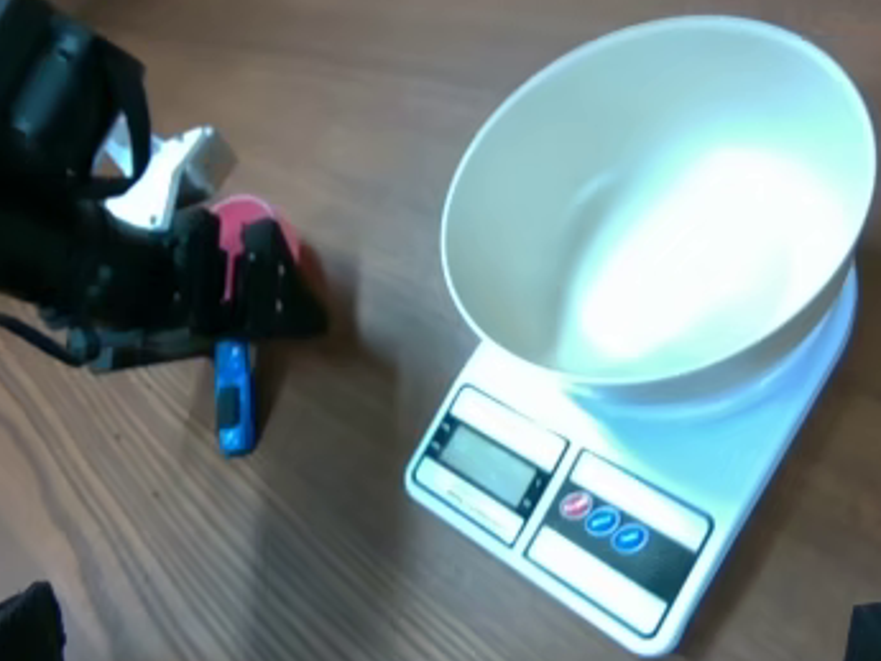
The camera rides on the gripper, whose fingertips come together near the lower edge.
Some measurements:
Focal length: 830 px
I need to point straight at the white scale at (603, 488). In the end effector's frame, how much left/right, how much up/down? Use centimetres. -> 5.8 cm right, 13.7 cm down
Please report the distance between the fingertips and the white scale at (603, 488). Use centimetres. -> About 27.0 cm
